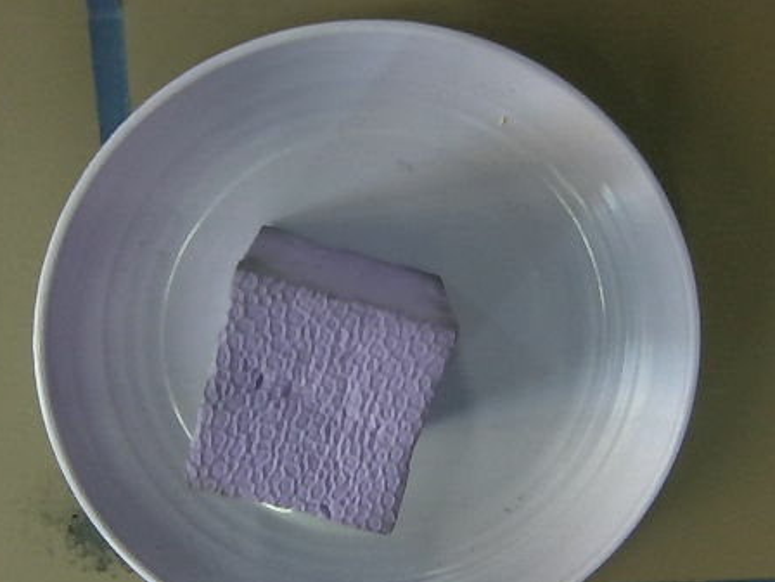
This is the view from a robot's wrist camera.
the purple block located at (324, 402) length (millimetres): 76
true width of the purple block located at (324, 402) (millimetres): 54
the lavender plate located at (582, 213) depth value (millimetres): 248
viewer distance to the purple block located at (324, 402) (millimetres): 202
